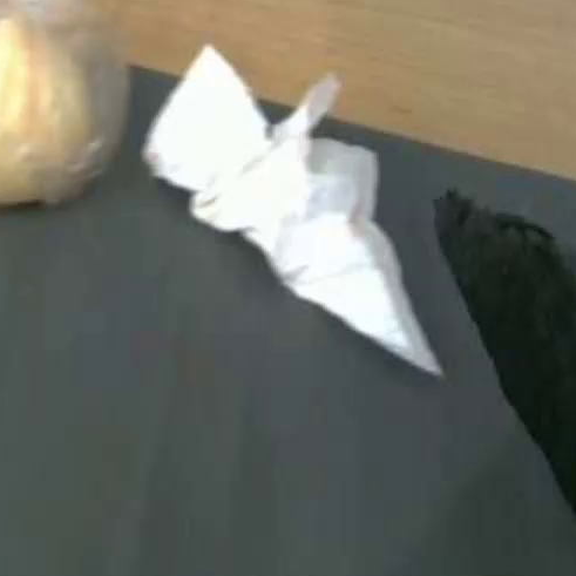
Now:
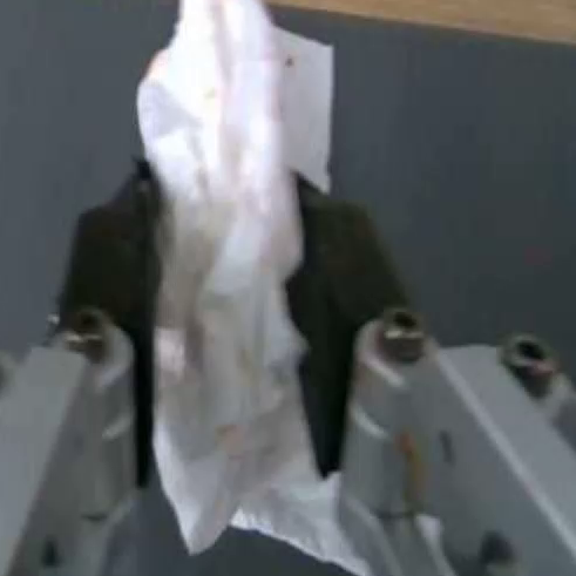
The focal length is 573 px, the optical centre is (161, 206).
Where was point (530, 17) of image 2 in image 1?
[428, 138]
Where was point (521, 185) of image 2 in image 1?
[424, 187]
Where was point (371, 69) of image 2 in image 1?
[359, 141]
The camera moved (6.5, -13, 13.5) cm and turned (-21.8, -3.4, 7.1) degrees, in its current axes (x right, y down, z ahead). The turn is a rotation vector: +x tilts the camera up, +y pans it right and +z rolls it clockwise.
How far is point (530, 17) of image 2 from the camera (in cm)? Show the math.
Match in image 1: (428, 138)
Lens distortion: small, but non-square pixels can throw off triangulation
Depth by eye ≈ 14.6 cm
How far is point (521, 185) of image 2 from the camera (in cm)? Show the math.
Match in image 1: (424, 187)
Lens distortion: small
Corrected for the turn = (424, 187) rotated by (21.8, 3.4, -7.1) degrees = (478, -91)
Parallax in y = -91 − 185 = -276 px
Pixels from centre = -91 − 206 = -297 px
Depth = (focal length × move down − pixels from centre × move ahead) ÷ parallax = (573 × (-13) − (-297) × 13.5) ÷ (-276) = (-7449 − (-4009.5)) ÷ (-276) = -3439.5 ÷ (-276) = 12.5 cm
